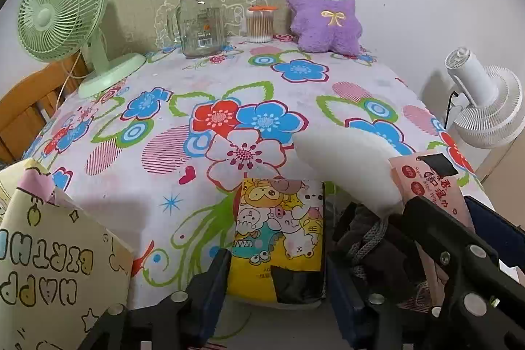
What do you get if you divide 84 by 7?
Dividing 84 by 7 gives 12.
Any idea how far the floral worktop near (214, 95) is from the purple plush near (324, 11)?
Roughly 10.5 in in a straight line.
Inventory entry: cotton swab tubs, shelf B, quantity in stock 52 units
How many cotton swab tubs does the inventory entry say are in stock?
52 units
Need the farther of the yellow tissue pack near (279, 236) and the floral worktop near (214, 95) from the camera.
I think the floral worktop.
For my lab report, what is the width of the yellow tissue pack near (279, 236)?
1.8 in
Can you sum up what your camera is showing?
A black gripper is reaching toward a yellow cartoon-printed packet on a table with a colourful floral cover, with a purple plush, a jar and fans around it.
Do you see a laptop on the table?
No, there's no laptop.
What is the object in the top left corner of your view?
It's a green electric fan.
